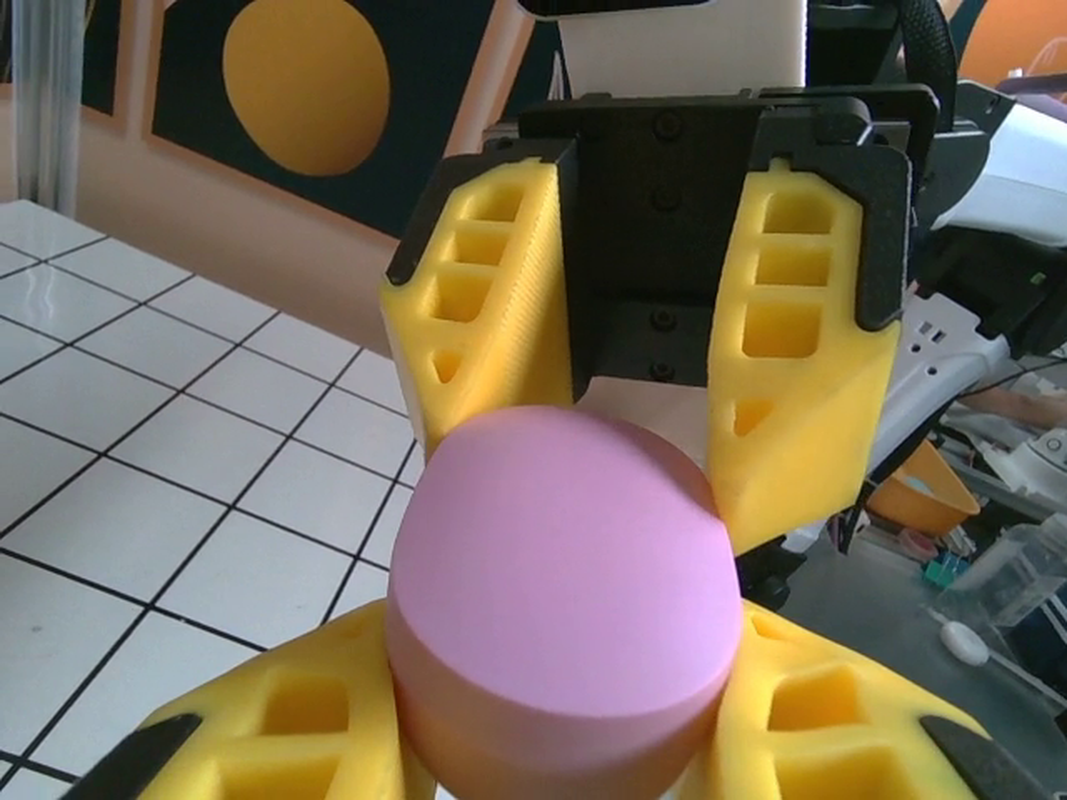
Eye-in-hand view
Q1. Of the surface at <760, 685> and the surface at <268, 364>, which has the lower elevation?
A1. The surface at <268, 364>

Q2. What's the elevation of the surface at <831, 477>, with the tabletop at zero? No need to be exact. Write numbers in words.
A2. Fourteen inches

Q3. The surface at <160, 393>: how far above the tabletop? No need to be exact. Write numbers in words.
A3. Zero inches

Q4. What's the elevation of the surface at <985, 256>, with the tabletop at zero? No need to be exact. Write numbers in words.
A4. Fifteen inches

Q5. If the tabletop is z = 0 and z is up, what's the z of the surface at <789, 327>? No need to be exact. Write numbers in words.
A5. Fourteen inches

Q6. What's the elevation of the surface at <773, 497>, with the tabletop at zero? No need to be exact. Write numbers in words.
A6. Fourteen inches

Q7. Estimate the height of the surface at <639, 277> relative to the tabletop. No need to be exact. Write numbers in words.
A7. Thirteen inches

